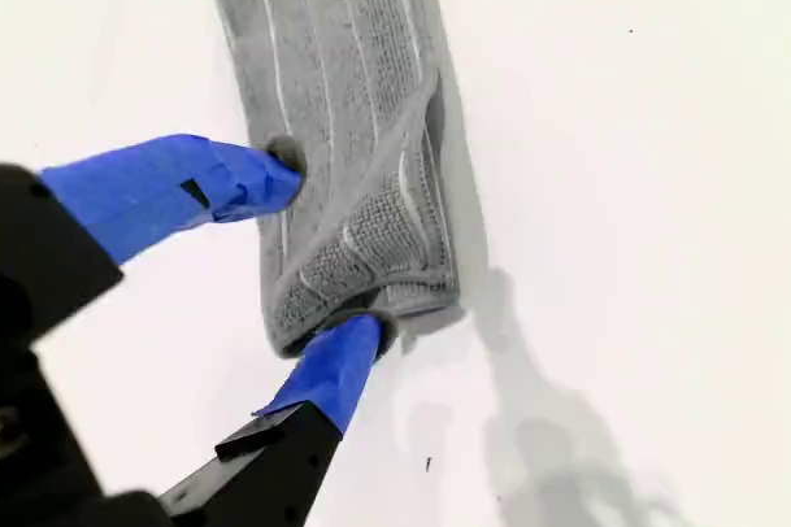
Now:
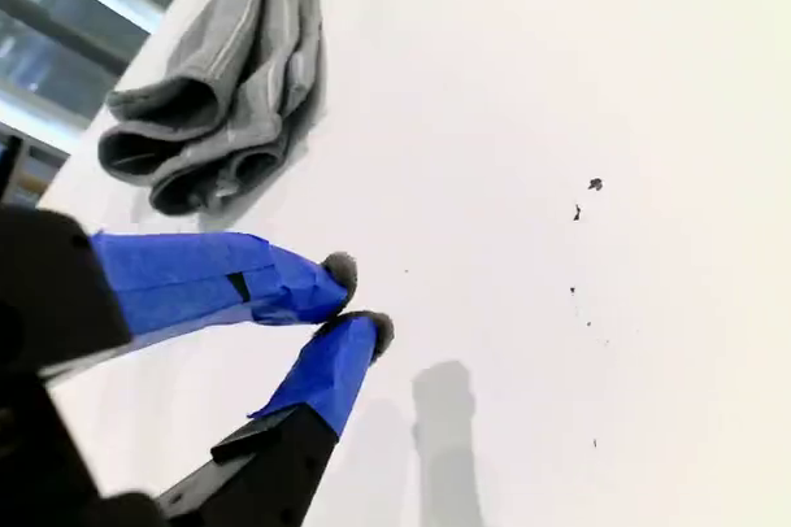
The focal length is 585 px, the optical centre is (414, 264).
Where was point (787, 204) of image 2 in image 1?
out of view
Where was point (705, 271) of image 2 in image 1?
out of view
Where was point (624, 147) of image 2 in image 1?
out of view
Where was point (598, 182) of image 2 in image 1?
out of view
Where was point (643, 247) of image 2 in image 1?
out of view
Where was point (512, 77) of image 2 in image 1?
out of view
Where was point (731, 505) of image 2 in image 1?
out of view
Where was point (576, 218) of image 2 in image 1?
out of view
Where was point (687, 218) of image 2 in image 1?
out of view
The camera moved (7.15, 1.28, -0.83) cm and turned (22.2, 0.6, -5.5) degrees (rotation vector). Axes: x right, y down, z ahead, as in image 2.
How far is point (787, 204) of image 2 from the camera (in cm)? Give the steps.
Match in image 1: out of view, so can't triangulate
Estimated depth ≈ 11.4 cm
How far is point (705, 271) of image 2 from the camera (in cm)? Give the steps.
Match in image 1: out of view, so can't triangulate
Estimated depth ≈ 12.1 cm
